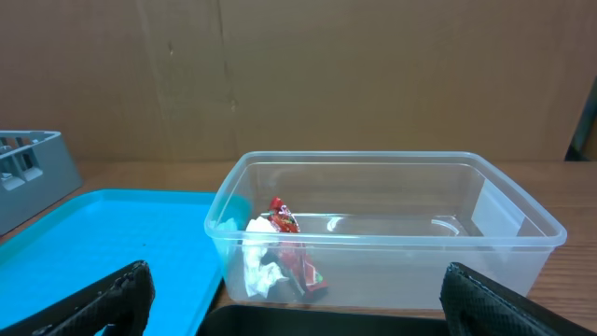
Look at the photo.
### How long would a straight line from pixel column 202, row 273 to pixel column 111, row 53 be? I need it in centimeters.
About 46.3 centimeters apart.

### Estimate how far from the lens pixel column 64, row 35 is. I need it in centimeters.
About 55.4 centimeters.

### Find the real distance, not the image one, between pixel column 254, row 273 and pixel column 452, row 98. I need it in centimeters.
approx 47.8 centimeters

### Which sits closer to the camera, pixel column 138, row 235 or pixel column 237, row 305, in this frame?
I'd say pixel column 237, row 305.

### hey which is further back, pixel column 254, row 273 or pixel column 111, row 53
Pixel column 111, row 53, it's more distant.

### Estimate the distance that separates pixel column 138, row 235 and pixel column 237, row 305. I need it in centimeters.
Looks like 23.5 centimeters.

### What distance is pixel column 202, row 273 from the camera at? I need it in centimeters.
About 34.8 centimeters from the camera.

